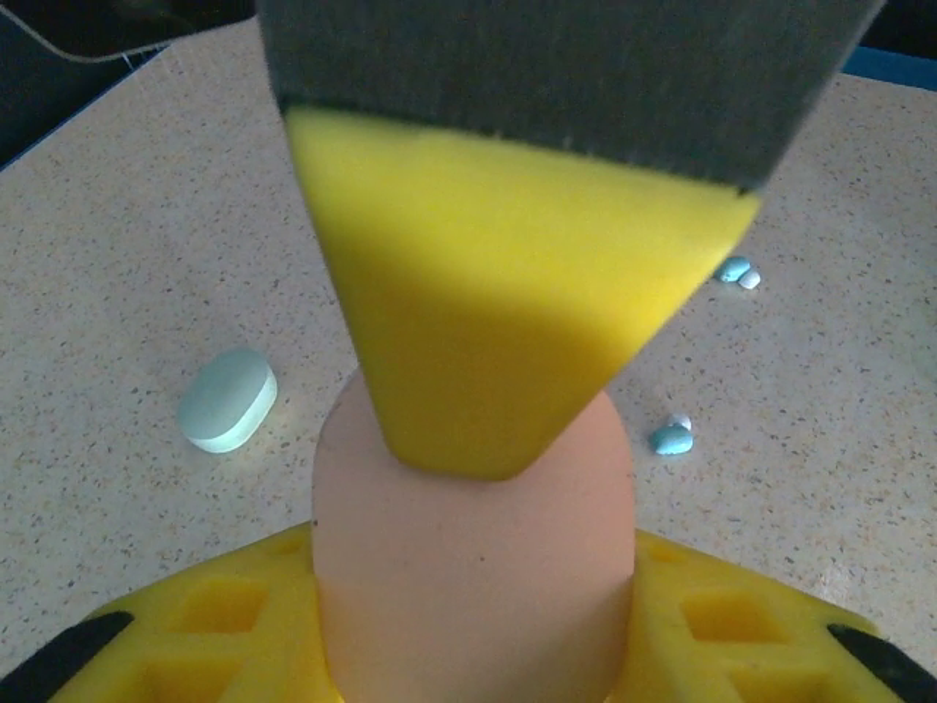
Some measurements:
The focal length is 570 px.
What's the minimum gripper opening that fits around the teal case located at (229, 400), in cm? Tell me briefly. roughly 6.0 centimetres
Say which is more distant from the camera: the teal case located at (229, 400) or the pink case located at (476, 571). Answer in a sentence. It would be the teal case.
